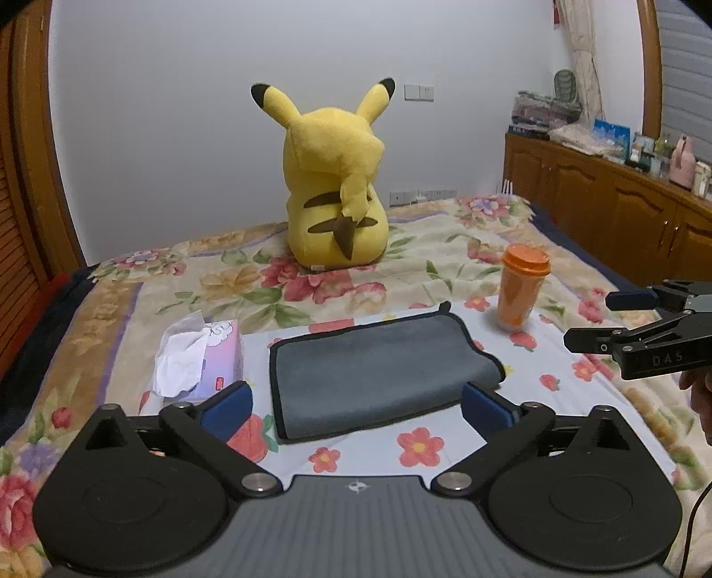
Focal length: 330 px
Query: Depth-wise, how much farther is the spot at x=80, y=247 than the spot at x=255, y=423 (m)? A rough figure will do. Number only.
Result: 1.0
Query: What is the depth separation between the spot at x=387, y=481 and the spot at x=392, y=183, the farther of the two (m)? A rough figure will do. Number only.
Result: 1.7
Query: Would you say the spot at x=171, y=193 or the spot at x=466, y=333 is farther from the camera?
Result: spot at x=171, y=193
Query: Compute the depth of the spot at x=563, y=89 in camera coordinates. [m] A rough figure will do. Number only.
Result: 1.4
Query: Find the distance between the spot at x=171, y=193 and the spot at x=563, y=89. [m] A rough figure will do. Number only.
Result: 2.4
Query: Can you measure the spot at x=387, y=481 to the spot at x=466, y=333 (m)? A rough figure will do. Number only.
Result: 0.5
